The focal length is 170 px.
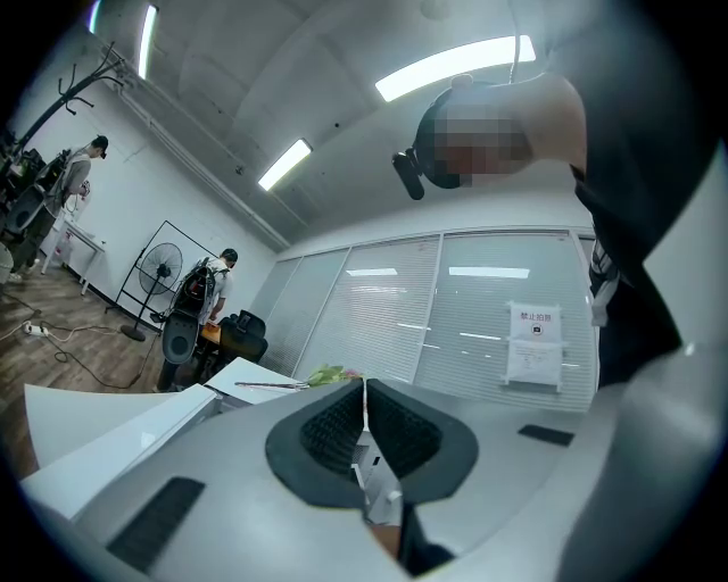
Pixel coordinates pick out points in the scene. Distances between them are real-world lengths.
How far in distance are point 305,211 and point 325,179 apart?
1100mm

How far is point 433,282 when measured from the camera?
1.352m

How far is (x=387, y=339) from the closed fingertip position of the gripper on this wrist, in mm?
1306

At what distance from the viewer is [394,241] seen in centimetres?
185.9

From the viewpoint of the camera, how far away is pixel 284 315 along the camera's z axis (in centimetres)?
243.1

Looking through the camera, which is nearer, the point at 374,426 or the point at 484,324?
the point at 374,426

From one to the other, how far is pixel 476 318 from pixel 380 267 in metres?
1.051

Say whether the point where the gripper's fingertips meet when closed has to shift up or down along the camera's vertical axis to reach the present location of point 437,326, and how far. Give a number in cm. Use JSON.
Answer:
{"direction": "down", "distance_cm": 20.2}

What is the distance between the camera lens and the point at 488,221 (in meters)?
1.324

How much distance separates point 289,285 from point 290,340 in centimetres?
106.2

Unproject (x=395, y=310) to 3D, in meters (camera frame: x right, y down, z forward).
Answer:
(0.267, 0.166, 1.441)

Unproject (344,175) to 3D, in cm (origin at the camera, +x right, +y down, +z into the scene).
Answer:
(-35.0, -204.8, 268.0)

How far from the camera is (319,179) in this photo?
2.877m

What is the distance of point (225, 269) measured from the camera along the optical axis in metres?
1.515

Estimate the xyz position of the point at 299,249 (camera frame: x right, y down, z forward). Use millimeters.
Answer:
(-1284, -842, 3261)

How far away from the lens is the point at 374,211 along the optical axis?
2417 mm

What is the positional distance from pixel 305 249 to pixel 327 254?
0.796 metres

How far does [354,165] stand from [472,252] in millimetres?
2373

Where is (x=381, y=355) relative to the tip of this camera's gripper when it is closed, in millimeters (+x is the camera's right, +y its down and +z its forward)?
(133, 456, 1205)

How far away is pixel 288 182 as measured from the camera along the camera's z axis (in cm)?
306.6

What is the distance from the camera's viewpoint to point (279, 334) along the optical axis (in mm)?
2287

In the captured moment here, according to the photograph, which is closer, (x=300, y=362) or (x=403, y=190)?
(x=300, y=362)

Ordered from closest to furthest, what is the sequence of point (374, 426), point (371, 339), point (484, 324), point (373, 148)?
point (374, 426), point (484, 324), point (371, 339), point (373, 148)

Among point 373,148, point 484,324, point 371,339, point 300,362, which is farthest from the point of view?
point 373,148

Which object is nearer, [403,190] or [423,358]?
[423,358]

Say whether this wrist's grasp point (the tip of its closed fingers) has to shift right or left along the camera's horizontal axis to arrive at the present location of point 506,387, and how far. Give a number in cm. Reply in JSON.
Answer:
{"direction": "right", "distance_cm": 81.6}

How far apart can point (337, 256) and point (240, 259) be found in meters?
2.500
